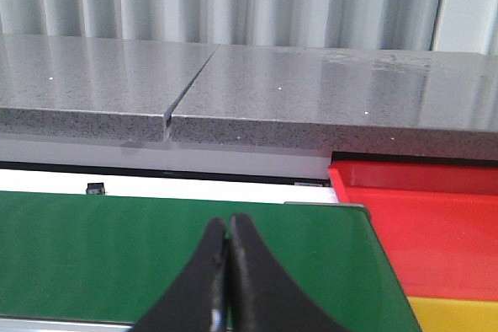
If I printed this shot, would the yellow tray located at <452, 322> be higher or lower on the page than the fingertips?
lower
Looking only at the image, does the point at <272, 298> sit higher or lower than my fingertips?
lower
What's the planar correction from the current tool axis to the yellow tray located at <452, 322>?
right: 0.175 metres / down: 0.184 metres
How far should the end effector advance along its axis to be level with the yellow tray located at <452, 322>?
about 0.161 metres
